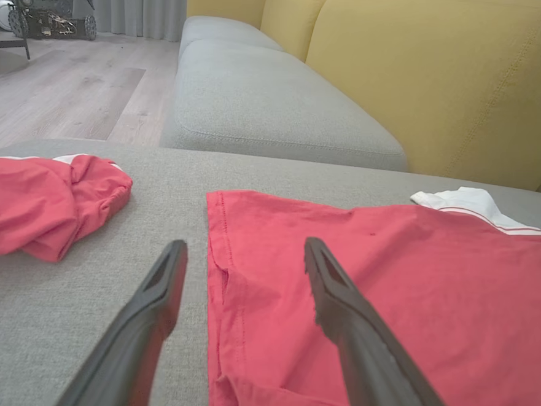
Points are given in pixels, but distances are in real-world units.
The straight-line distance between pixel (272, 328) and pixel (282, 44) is 199 centimetres.
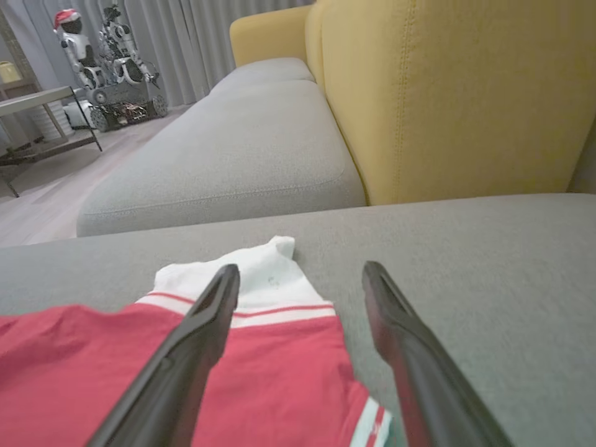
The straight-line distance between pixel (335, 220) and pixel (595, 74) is 39 centimetres.
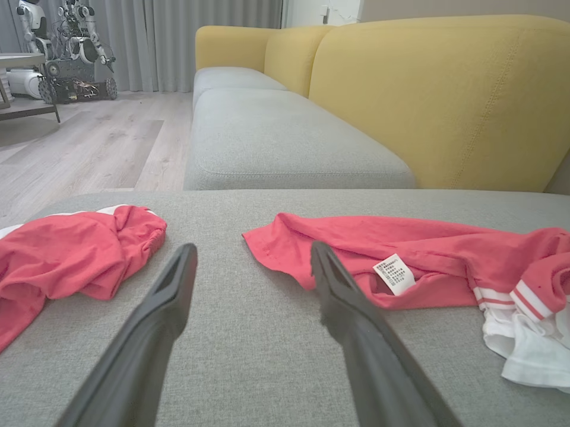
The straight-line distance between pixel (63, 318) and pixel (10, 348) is 4 centimetres.
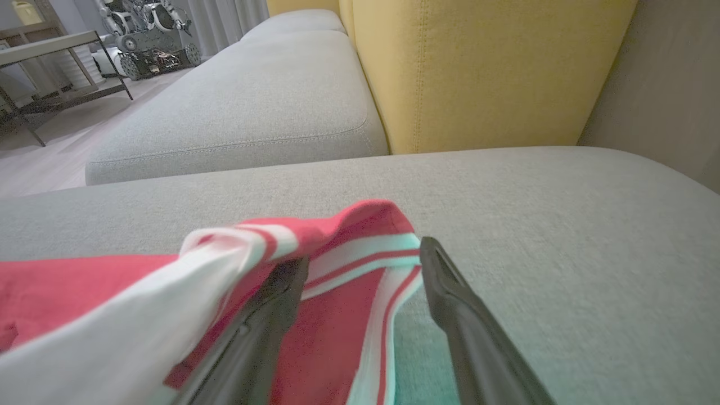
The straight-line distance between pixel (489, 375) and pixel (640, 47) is 51 centimetres.
